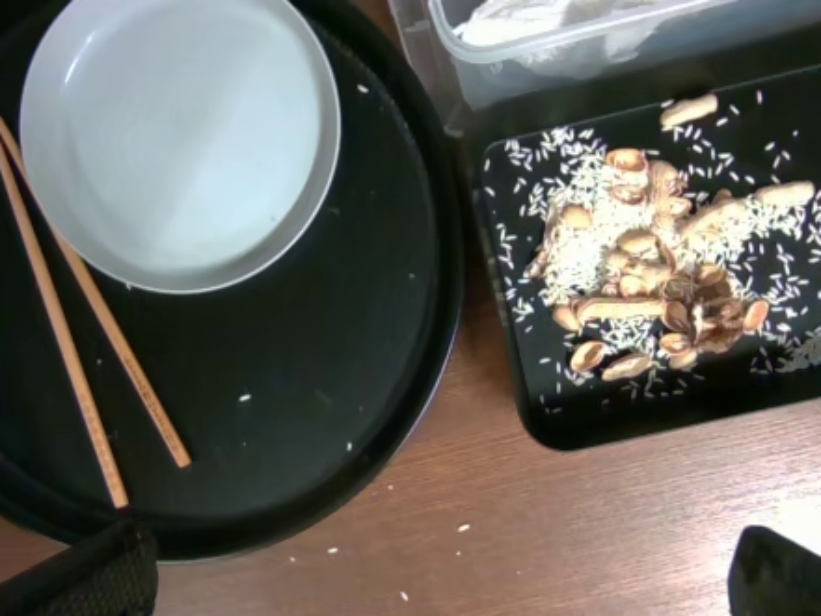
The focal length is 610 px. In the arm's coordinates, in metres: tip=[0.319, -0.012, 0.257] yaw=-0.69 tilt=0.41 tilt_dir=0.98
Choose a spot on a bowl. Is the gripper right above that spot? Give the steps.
Bowl: at (181, 114)
Where the gripper would land: (462, 385)
Offset right in the picture ≈ -0.169 m
Offset up in the picture ≈ 0.161 m
Picture right, in the arm's axes = (cos(yaw), sin(yaw)) = (cos(-0.69), sin(-0.69)) = (0.771, -0.637)
Picture up, in the arm's axes = (-sin(yaw), cos(yaw)) = (0.637, 0.771)
Move = offset right · picture right + offset up · picture up = -0.169 · (0.771, -0.637) + 0.161 · (0.637, 0.771) = (-0.028, 0.232) m
New position = tip + move = (0.319, -0.012) + (-0.028, 0.232) = (0.291, 0.220) m
Distance to move = √((-0.028)² + 0.232²) = 0.234 m
Lined up (within 0.02 m)? 0.234 ≥ 0.02, so no
